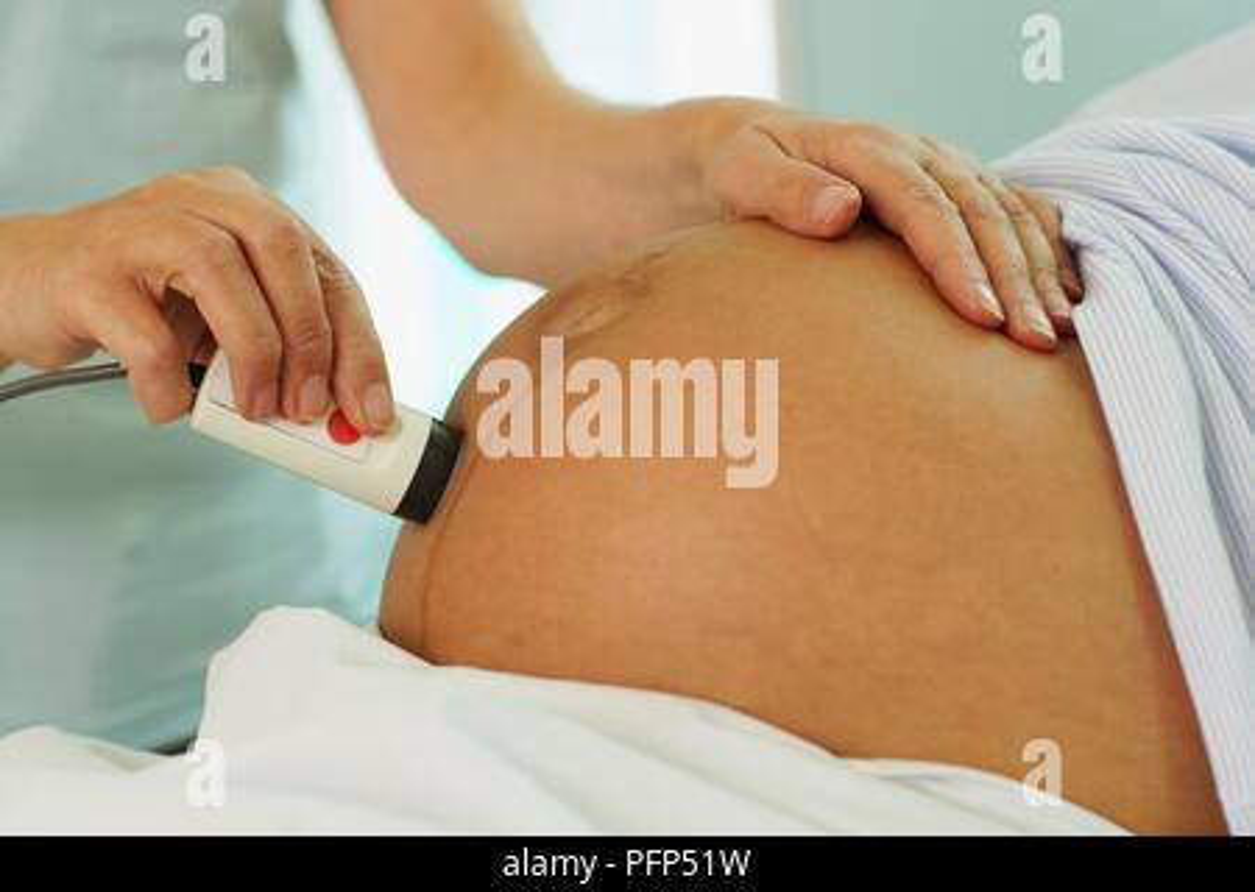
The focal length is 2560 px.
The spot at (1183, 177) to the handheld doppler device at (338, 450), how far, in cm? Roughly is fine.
40

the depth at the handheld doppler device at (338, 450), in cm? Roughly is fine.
109

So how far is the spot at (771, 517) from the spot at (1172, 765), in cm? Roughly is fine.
19

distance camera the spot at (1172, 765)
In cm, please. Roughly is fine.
102

